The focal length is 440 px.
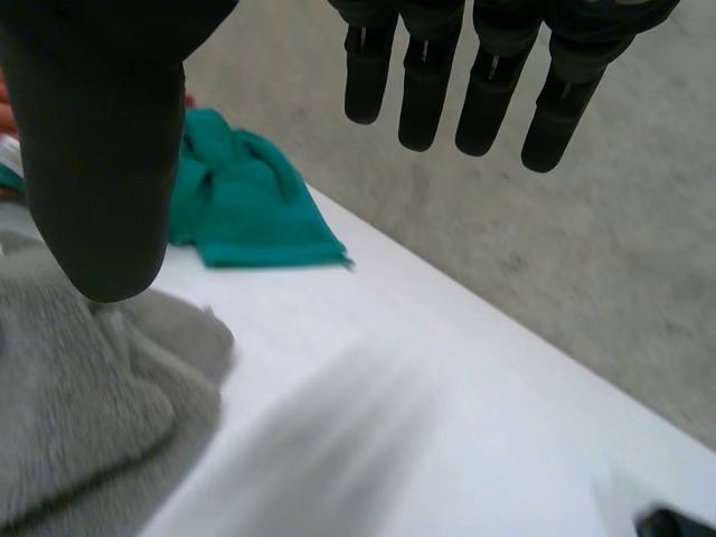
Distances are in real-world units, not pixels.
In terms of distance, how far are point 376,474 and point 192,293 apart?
0.21 metres

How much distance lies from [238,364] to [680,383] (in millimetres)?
549

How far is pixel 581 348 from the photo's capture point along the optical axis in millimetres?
602

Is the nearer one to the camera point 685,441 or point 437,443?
point 437,443

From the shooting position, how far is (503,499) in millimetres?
333

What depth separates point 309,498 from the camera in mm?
271

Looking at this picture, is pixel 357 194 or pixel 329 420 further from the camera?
pixel 357 194

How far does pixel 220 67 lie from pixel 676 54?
70.2 cm

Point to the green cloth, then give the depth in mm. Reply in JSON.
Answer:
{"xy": [241, 196], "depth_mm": 479}

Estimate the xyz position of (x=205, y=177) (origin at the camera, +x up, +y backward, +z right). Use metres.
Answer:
(0.093, -0.467, -0.158)

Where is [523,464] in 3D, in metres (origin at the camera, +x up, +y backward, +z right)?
(-0.172, -0.375, 0.145)

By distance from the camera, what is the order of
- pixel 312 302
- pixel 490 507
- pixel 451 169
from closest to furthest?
pixel 490 507 → pixel 312 302 → pixel 451 169

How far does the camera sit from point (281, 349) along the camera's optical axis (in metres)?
0.37

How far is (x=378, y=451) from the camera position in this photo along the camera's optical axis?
1.062 feet

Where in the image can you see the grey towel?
(91,415)

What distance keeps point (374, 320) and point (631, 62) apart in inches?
16.38

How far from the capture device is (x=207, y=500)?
0.804 ft

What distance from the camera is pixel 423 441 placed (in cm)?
35.1

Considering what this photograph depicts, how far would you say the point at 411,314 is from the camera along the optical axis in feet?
1.67
